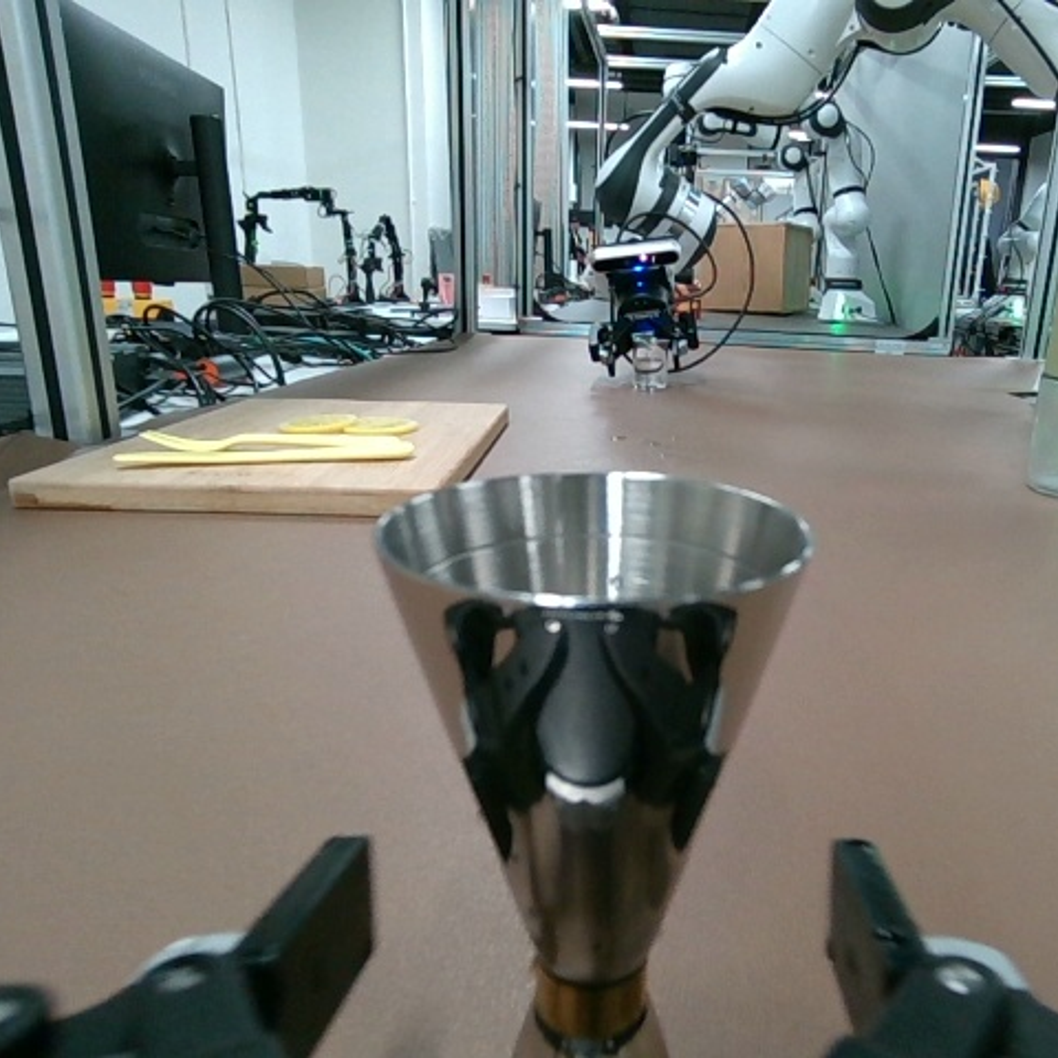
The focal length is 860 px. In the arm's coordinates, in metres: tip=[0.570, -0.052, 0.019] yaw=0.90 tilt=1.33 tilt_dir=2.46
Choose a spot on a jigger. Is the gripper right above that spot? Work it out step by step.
Jigger: at (591, 728)
Where the gripper would land: (605, 1000)
Error right in the image ≈ 0.003 m
Error up in the image ≈ -0.065 m, after correcting for the viewing angle (in raw pixels, the point is above the landing spot)
Image right, in the arm's axes = (cos(yaw), sin(yaw)) = (cos(0.90), sin(0.90)) = (0.622, 0.783)
Image up, in the arm's axes = (-sin(yaw), cos(yaw)) = (-0.783, 0.622)
Move = error right * image right + error up * image up = 0.003 * (0.622, 0.783) + (-0.065) * (-0.783, 0.622) = (0.053, -0.038) m
New position = tip + move = (0.570, -0.052) + (0.053, -0.038) = (0.623, -0.090) m
Distance to move = sqrt(0.053^2 + (-0.038)^2) = 0.065 m
Lined up (within 0.02 m)? 0.065 >= 0.02, so no
